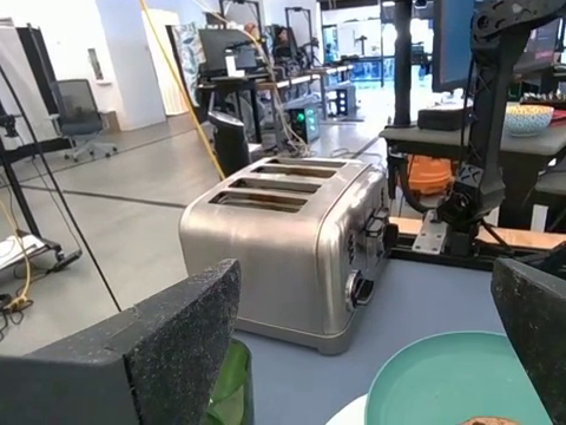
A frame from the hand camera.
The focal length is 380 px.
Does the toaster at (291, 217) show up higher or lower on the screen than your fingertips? Higher
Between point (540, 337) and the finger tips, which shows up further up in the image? The finger tips
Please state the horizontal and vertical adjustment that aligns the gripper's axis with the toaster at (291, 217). Left 65 millimeters, down 107 millimeters
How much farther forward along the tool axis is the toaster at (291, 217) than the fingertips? 346 millimeters
